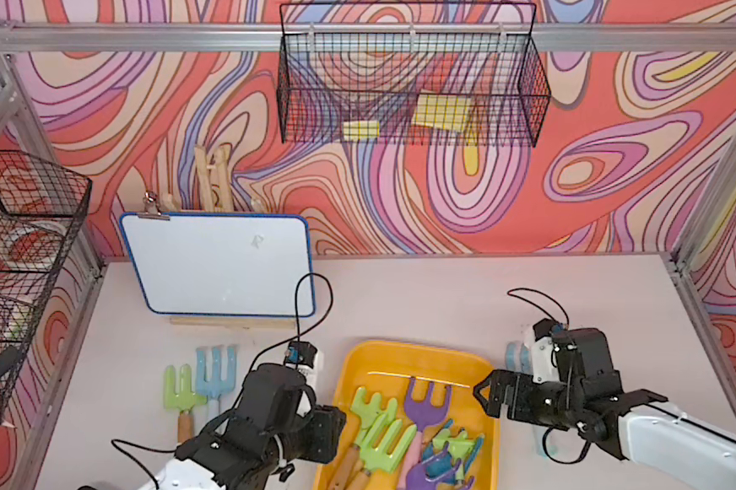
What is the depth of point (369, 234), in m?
1.23
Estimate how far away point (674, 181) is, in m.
1.14
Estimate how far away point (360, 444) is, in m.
0.96
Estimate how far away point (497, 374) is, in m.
0.84
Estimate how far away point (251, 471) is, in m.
0.62
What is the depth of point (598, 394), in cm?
73.3
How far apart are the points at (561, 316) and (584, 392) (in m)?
0.15
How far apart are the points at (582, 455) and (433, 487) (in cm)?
22.0
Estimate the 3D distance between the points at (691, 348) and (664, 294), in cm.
13.4
